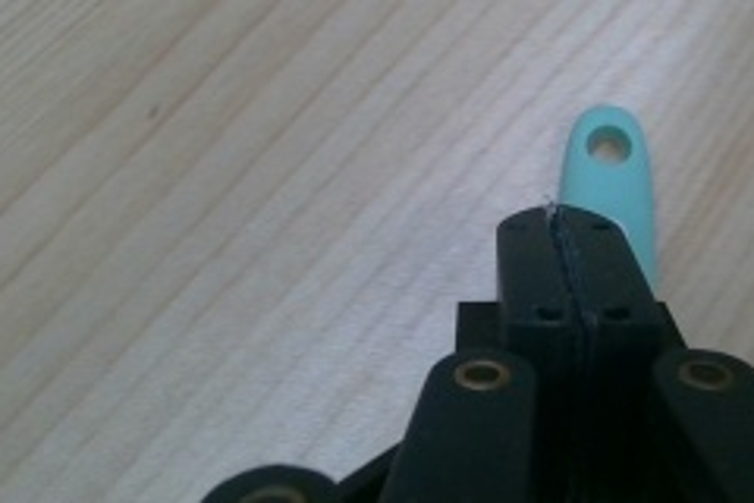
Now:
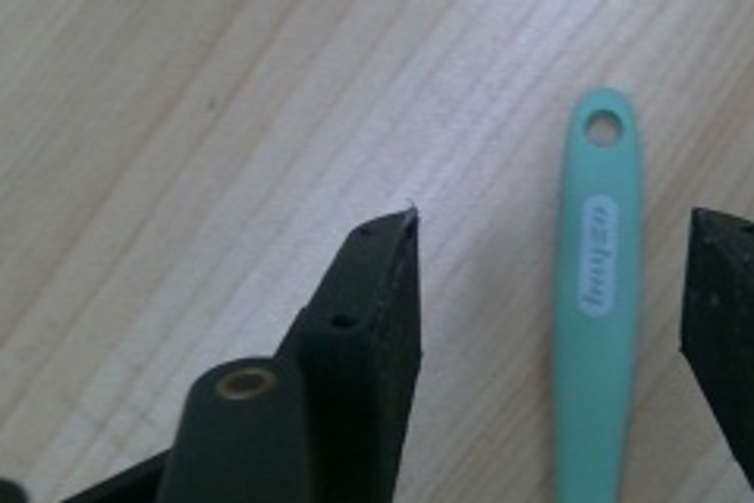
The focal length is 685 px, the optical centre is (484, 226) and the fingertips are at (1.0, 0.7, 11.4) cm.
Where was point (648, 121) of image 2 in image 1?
[659, 143]
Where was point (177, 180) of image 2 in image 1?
[97, 193]
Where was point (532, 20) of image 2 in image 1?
[528, 36]
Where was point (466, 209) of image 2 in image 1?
[447, 234]
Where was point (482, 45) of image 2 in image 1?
[472, 59]
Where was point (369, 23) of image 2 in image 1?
[346, 35]
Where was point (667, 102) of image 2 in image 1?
[679, 125]
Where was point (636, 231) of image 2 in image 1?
[650, 262]
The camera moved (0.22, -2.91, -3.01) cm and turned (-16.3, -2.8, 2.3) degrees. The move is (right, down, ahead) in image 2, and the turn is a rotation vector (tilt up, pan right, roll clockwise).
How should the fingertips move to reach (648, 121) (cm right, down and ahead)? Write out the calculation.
In image 1: (659, 143)
Lens distortion: small
With the camera's turn undone = (659, 143) rotated by (16.3, 2.8, -2.3) degrees = (703, -79)
Disparity in y = -79 - 121 = -200 px
Pixels from centre = -79 - 226 = -305 px
Depth = (focal length * move down - pixels from centre * move ahead) / disparity = (685 * (-2.91) - (-305) * (-3.01)) / (-200) = (-1993.35 - 918.05) / (-200) = -2911.4 / (-200) = 14.6 cm
Right of the camera = (x - centre x) * depth / focal length = (648 - 484) * 14.6 / 685 = 3.5 cm
Down from the camera = (y - centre y) * depth / focal length = (121 - 226) * 14.6 / 685 = -2.2 cm
From the fingertips = (right, down, depth) - fingertips = (3.5, -2.2, 14.6) - (1.0, 0.7, 11.4) = (2.5, -2.9, 3.2) cm
Would closing now pinch that exact spot? no
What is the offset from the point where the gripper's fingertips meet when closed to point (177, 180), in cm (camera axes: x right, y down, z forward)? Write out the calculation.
In image 1: (97, 193)
Lens distortion: small
With the camera's turn undone = (97, 193) rotated by (16.3, 2.8, -2.3) degrees = (116, 9)
Disparity in y = 9 - 180 = -171 px
Pixels from centre = 9 - 226 = -217 px
Depth = (focal length * move down - pixels from centre * move ahead) / disparity = (685 * (-2.91) - (-217) * (-3.01)) / (-171) = (-1993.35 - 653.17) / (-171) = -2646.52 / (-171) = 15.5 cm
Right of the camera = (x - centre x) * depth / focal length = (177 - 484) * 15.5 / 685 = -6.9 cm
Down from the camera = (y - centre y) * depth / focal length = (180 - 226) * 15.5 / 685 = -1.0 cm
From the fingertips = (right, down, depth) - fingertips = (-6.9, -1.0, 15.5) - (1.0, 0.7, 11.4) = (-7.9, -1.7, 4.1) cm
Would closing now pinch that exact spot? no
